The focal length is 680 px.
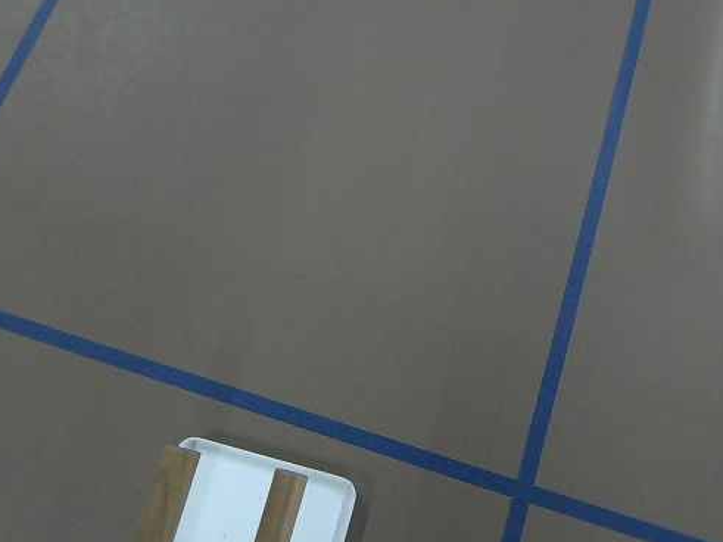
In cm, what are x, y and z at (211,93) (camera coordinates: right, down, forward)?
(-10.1, -12.0, 46.8)

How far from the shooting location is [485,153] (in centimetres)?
44.8

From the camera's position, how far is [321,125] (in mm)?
458

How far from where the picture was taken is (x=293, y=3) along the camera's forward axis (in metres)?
0.484

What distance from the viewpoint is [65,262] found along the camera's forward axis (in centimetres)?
44.1

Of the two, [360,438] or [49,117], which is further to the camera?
[49,117]

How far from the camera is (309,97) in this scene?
1.522ft

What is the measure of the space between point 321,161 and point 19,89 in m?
0.212

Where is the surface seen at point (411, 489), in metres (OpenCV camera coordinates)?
(0.029, 0.126, 0.396)

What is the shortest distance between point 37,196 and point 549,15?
1.205 ft

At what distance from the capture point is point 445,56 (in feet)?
1.537

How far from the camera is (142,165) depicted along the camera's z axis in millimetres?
456

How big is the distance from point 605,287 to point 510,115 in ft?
0.431

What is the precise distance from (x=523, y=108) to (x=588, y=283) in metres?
0.127

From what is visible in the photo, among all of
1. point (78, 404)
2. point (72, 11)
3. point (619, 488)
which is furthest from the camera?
point (72, 11)

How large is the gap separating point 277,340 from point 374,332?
5.9 cm

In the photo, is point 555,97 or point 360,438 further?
point 555,97

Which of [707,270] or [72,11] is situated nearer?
[707,270]

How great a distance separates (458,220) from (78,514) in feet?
0.927

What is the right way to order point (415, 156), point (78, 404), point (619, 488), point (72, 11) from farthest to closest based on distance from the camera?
1. point (72, 11)
2. point (415, 156)
3. point (78, 404)
4. point (619, 488)

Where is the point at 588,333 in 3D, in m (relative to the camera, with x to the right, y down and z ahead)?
(0.139, 0.039, 0.415)

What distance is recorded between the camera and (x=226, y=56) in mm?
475

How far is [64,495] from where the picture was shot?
0.404 m
